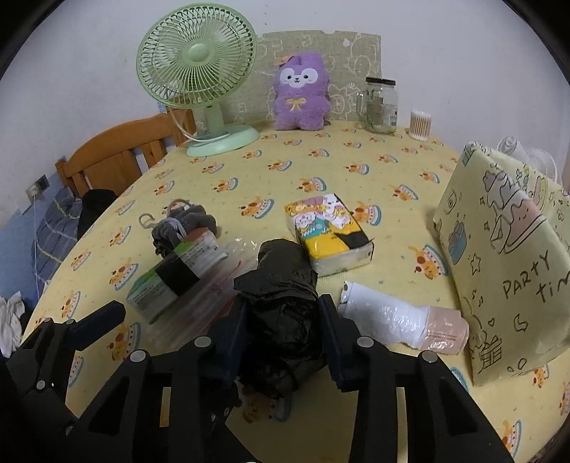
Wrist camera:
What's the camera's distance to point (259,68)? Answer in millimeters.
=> 453 millimeters
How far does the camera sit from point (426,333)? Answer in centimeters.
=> 10.5 centimeters
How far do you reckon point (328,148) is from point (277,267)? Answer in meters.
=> 0.311 meters
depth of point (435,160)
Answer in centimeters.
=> 32.0 centimeters
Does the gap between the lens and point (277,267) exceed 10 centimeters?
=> yep
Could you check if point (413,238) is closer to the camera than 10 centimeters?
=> nope
